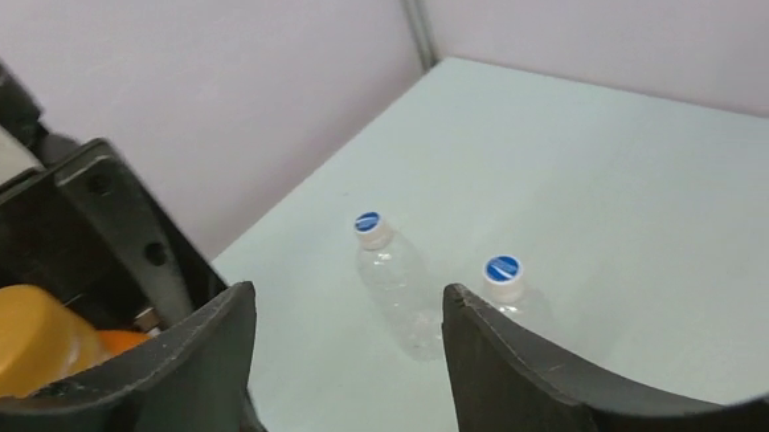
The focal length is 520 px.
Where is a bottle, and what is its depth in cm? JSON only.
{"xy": [391, 267], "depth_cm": 49.1}
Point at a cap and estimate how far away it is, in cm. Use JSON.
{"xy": [502, 272], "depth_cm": 38.1}
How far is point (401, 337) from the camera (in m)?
0.59
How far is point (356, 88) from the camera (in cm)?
98.6
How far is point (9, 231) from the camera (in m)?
0.19
